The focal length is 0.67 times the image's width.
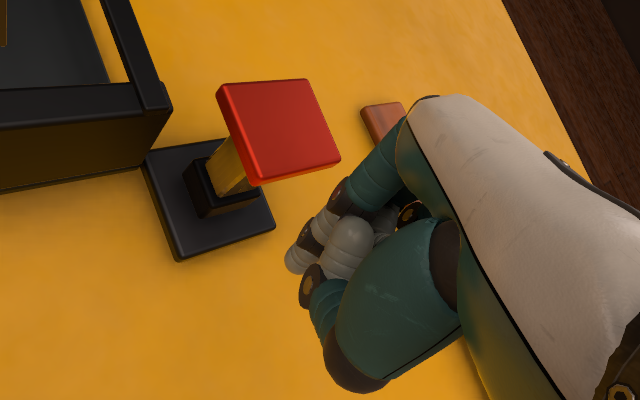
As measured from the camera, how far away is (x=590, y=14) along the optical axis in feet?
12.484

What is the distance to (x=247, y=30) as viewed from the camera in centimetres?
39.9

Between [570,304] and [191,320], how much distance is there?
258mm

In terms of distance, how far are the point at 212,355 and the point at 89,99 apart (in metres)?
0.174

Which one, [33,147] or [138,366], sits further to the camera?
[138,366]

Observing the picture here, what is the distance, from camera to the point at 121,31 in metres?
0.226

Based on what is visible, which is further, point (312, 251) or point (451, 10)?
point (451, 10)

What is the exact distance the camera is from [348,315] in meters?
0.113

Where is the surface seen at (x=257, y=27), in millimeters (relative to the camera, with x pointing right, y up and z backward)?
(-59, 162, -407)

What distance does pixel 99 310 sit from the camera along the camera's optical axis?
0.258m

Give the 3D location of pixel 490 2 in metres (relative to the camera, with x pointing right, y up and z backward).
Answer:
(0.289, 0.334, -0.732)

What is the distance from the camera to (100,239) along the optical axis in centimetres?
27.1

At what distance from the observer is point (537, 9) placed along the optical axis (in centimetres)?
309.3

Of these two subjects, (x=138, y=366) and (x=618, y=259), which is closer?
(x=618, y=259)

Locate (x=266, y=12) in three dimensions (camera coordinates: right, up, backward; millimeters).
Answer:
(-52, 182, -421)

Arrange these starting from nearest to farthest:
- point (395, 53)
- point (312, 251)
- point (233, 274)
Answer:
point (312, 251), point (233, 274), point (395, 53)

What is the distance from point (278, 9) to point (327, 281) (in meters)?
0.359

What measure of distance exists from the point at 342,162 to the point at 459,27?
365 millimetres

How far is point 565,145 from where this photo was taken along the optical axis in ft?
2.334

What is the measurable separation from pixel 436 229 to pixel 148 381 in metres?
0.228

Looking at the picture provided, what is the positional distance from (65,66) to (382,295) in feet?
0.918

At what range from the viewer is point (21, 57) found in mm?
270

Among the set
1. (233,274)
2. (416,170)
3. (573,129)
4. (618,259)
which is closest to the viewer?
(618,259)
